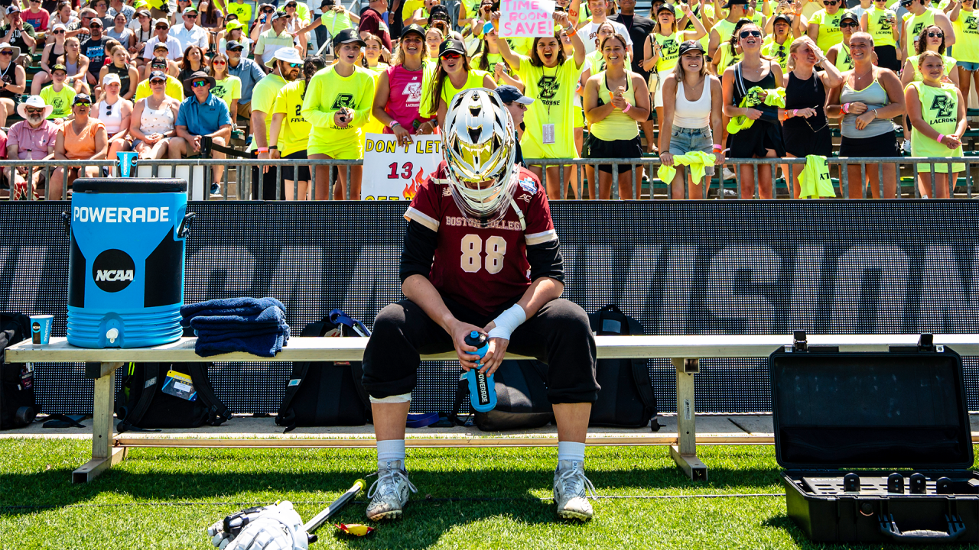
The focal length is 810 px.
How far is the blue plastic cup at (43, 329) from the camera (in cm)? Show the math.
Endpoints: (41, 314), (41, 344)
True size: about 15.9 cm
Size in the image = 344 - 314 = 30 px
Distance from the camera = focal length * true size / size in the image = 810 * 15.9 / 30 = 429.3 cm
